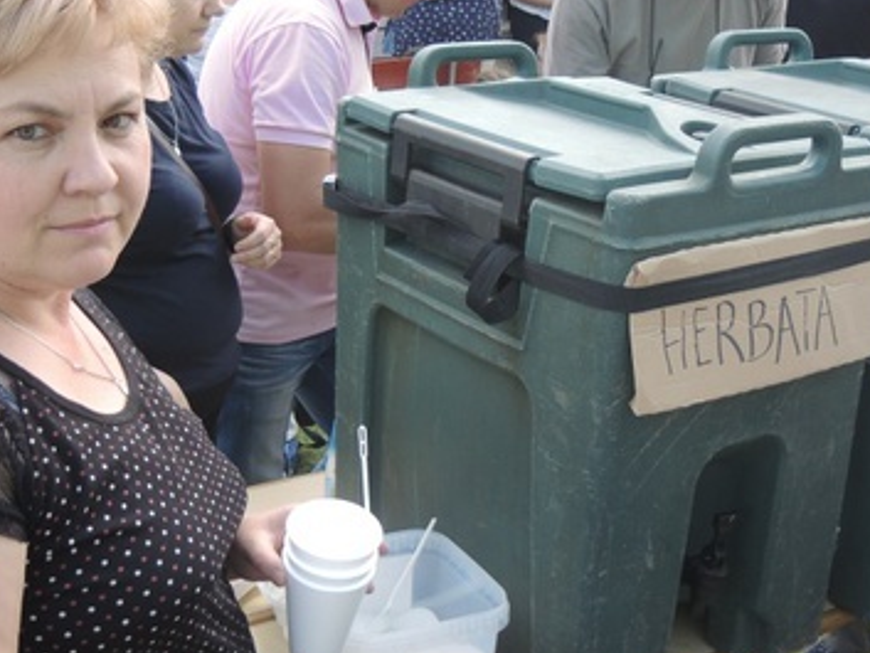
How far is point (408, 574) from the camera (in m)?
1.623
